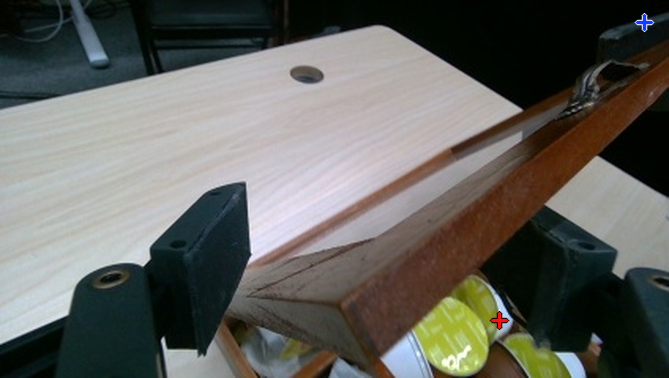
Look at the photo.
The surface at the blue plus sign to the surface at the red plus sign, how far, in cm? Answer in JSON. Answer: {"answer_cm": 20.7}
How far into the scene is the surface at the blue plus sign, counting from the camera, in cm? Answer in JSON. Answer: {"answer_cm": 20.4}
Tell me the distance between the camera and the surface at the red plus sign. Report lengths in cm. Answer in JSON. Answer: {"answer_cm": 23.7}
